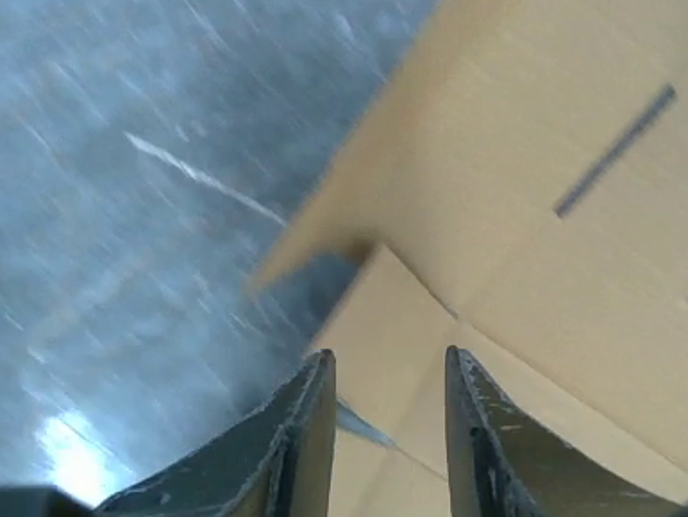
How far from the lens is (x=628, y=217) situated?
252 mm

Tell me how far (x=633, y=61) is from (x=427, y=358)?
130 mm

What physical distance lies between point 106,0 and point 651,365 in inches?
10.31

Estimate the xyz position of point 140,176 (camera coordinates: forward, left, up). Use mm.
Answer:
(274, 77, 31)

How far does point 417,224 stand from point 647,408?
0.419 ft

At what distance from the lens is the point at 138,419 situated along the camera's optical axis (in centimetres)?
25.9

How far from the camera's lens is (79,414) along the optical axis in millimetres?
256

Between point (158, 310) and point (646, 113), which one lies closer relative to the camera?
point (646, 113)

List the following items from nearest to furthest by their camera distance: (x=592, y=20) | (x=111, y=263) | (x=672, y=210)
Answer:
(x=592, y=20) < (x=672, y=210) < (x=111, y=263)

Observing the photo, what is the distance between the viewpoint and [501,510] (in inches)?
2.89

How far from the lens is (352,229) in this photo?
27.3cm

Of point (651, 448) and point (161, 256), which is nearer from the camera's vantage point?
point (161, 256)

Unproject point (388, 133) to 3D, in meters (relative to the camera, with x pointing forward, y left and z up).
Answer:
(0.234, -0.015, 0.041)

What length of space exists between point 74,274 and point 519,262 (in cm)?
16.7

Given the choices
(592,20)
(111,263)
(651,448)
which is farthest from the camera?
(651,448)

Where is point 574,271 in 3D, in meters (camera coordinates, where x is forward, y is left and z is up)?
(0.267, -0.090, -0.005)

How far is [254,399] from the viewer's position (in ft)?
0.879

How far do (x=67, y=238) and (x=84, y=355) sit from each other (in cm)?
4.3

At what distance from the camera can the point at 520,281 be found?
0.891ft

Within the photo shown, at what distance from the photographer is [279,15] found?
0.296 meters

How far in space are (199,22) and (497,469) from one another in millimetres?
250

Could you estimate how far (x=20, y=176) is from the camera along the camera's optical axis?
26.5cm

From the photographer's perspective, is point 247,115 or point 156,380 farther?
point 247,115
